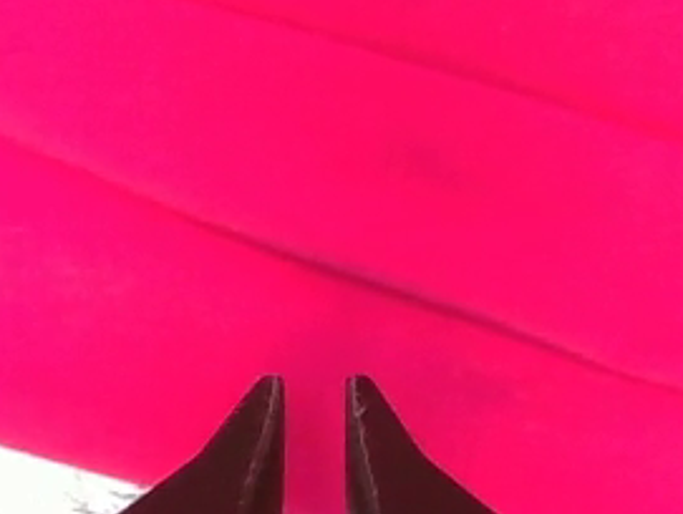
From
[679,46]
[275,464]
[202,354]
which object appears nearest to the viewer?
[275,464]

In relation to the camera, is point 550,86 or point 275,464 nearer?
point 275,464

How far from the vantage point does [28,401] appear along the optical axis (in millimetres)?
188

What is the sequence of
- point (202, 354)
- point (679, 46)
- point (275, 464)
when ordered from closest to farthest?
1. point (275, 464)
2. point (679, 46)
3. point (202, 354)

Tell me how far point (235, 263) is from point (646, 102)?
0.246ft

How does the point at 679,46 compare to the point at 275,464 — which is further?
the point at 679,46

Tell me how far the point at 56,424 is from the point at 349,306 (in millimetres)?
62

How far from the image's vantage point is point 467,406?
0.582ft

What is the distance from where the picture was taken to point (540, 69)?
0.16 m

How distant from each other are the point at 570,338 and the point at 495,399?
1.7cm

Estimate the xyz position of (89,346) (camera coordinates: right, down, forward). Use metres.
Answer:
(-0.047, 0.017, 0.184)

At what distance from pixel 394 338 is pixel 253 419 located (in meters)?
0.06

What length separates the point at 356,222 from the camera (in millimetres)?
172

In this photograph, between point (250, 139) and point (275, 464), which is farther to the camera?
point (250, 139)

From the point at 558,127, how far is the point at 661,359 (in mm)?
44

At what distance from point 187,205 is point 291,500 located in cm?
5.9

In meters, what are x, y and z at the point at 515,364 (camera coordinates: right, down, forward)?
(0.030, 0.019, 0.175)

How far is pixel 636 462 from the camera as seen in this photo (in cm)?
17.6

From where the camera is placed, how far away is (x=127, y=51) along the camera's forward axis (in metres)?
0.17

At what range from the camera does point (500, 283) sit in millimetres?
171

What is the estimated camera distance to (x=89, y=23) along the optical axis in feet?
0.55

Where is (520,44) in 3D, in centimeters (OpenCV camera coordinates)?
(2.9, -3.5, 16.3)

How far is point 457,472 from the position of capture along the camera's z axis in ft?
0.59
